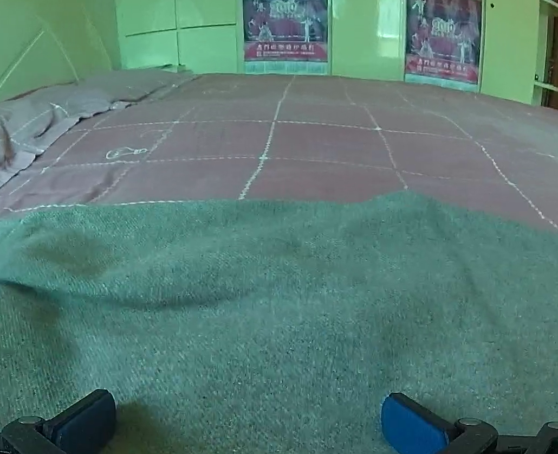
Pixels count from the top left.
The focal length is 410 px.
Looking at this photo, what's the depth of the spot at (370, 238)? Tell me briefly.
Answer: Approximately 24.7 cm.
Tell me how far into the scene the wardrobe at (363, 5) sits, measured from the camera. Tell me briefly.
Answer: Maybe 163.7 cm.
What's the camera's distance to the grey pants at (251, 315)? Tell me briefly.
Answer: Around 18.2 cm.
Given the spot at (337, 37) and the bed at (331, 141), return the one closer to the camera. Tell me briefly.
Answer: The bed at (331, 141), by the look of it.
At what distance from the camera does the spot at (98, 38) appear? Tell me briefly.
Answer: Estimated at 143.2 cm.
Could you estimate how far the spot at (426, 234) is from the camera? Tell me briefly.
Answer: It's about 25.8 cm away.
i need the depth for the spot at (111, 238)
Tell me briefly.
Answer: Estimated at 23.3 cm.
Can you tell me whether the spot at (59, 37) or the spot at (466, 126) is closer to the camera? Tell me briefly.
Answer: I'd say the spot at (466, 126).
